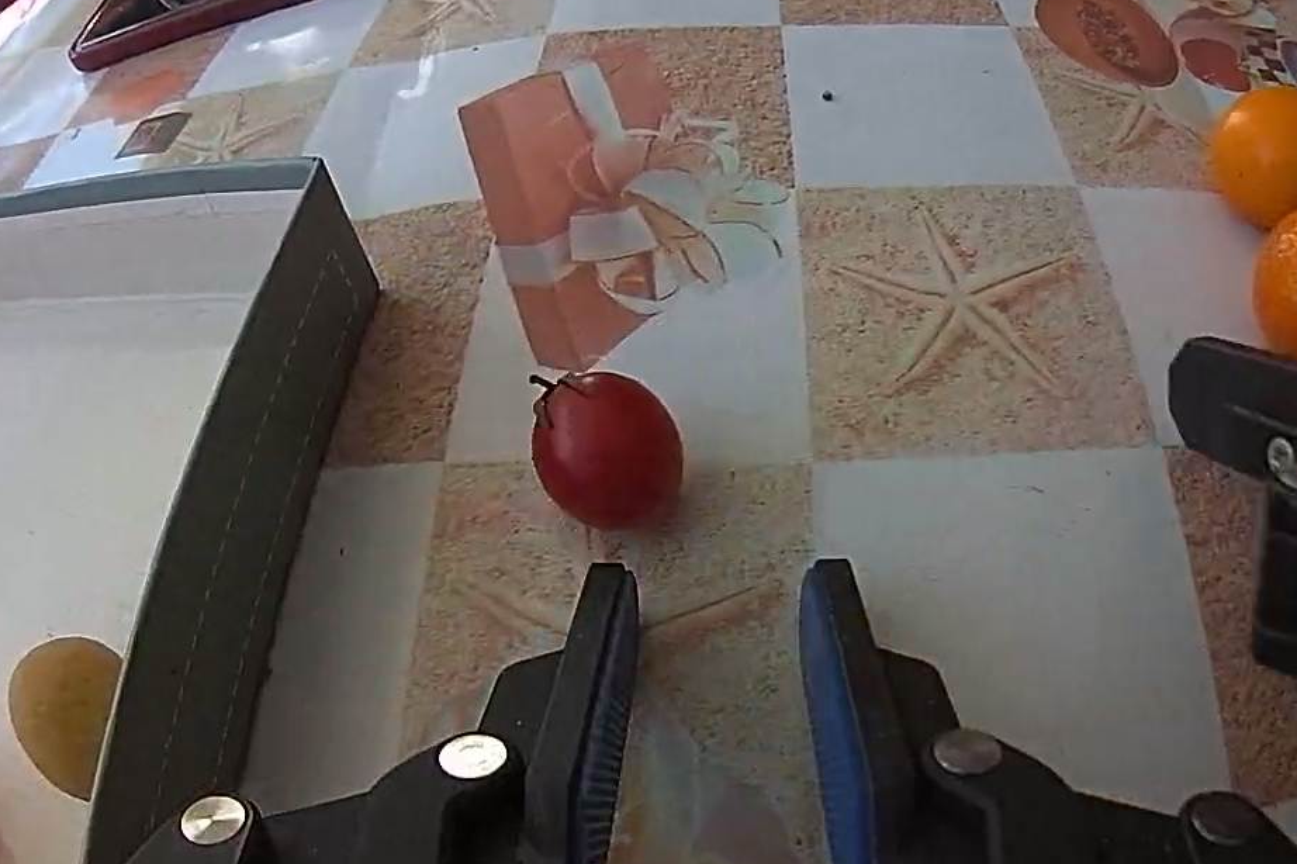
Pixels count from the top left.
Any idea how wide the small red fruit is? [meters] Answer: 0.023 m
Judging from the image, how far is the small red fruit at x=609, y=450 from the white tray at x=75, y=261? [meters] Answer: 0.153 m
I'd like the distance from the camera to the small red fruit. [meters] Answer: 0.124 m
